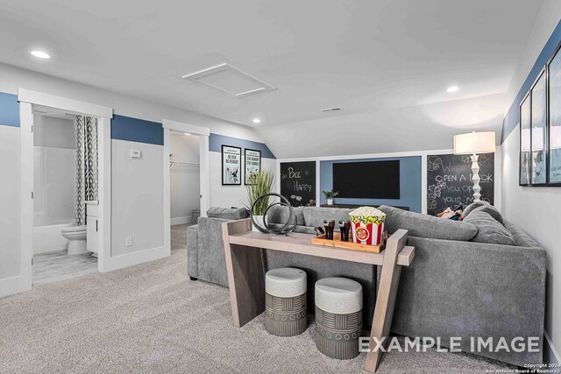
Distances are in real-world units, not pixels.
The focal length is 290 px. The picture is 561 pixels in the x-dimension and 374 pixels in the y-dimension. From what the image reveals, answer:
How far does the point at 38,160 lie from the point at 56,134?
53cm

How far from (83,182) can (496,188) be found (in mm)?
6860

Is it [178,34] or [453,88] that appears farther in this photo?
[453,88]

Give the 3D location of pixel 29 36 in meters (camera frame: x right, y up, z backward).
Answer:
(-1.99, 1.19, -2.33)

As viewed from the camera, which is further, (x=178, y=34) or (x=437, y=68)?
(x=437, y=68)

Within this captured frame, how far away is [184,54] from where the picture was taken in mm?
2693

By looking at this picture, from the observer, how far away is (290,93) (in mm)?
3891

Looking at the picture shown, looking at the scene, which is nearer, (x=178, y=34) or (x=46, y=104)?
(x=178, y=34)

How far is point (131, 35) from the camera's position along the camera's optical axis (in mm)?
2332

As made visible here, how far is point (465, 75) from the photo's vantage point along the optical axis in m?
3.26

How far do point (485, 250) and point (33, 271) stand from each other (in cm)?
463

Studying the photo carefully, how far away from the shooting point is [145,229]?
4086mm

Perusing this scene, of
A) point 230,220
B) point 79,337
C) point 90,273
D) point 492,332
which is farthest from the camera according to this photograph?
point 90,273

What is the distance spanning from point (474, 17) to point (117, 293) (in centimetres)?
379

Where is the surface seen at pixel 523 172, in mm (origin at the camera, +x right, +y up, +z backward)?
(1971, 114, -2387)

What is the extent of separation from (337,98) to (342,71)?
1011mm

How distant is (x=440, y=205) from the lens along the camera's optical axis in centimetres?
536

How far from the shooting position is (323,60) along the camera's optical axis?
285cm

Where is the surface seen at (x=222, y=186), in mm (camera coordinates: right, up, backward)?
(-1082, 16, -5469)

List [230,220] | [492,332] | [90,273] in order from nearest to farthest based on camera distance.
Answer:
[492,332]
[230,220]
[90,273]

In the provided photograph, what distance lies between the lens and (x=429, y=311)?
187cm

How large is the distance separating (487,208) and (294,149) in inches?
174

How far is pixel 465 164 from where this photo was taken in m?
5.10
